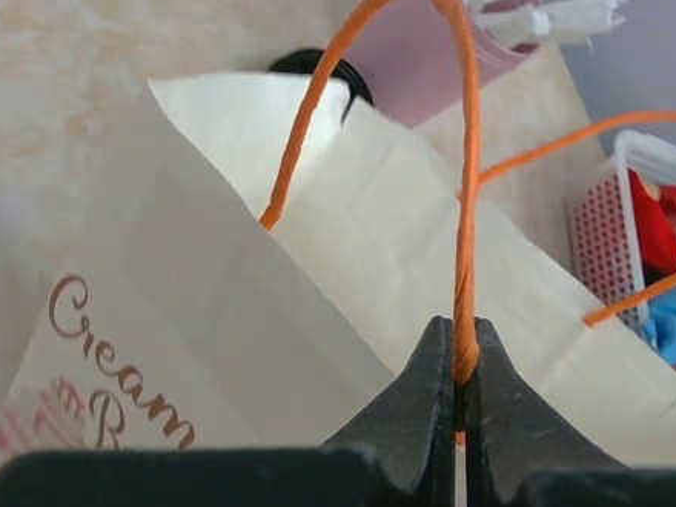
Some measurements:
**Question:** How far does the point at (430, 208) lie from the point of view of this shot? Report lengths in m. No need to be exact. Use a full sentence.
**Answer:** The camera sees the point at (430, 208) at a depth of 0.28 m.

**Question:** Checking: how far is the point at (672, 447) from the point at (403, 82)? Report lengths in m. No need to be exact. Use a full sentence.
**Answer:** The point at (672, 447) and the point at (403, 82) are 0.38 m apart.

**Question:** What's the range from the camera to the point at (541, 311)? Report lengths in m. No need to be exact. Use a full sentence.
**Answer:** As far as I can tell, the point at (541, 311) is 0.28 m from the camera.

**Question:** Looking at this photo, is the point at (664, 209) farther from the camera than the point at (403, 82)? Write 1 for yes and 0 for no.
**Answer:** 1

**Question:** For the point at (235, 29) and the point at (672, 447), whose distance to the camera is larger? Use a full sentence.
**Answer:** Between the point at (672, 447) and the point at (235, 29), the one that lies farther from the camera is the point at (235, 29).

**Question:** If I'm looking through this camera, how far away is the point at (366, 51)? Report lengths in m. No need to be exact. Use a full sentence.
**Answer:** In camera coordinates, the point at (366, 51) has a depth of 0.56 m.

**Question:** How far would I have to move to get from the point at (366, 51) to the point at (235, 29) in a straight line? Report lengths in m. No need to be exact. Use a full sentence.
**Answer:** The distance separating the point at (366, 51) and the point at (235, 29) is roughly 0.10 m.

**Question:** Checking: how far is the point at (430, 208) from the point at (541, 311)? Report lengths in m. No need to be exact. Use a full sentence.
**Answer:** Between the point at (430, 208) and the point at (541, 311), the distance is 0.07 m.

